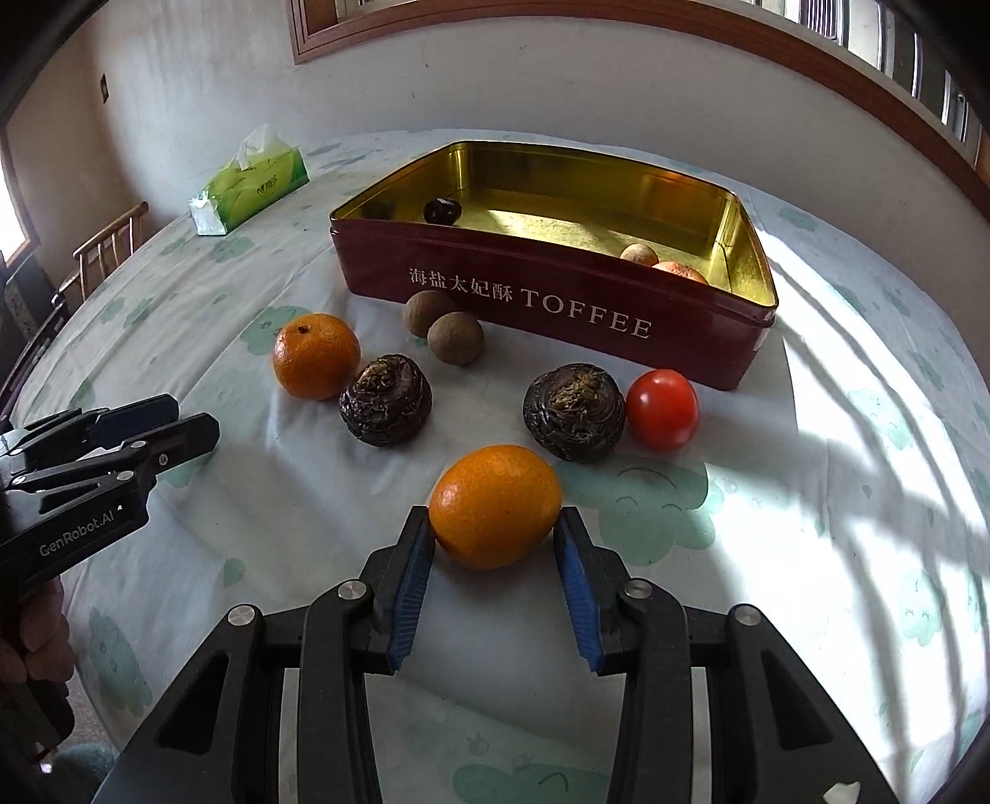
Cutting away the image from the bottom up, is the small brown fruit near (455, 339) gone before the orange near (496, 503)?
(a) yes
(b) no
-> b
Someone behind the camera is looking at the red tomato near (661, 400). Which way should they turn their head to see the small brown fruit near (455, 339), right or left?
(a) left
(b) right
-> a
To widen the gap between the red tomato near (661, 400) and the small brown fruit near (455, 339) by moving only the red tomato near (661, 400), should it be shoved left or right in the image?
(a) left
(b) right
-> b
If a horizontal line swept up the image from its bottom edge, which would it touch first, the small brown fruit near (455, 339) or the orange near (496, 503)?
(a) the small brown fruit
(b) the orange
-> b
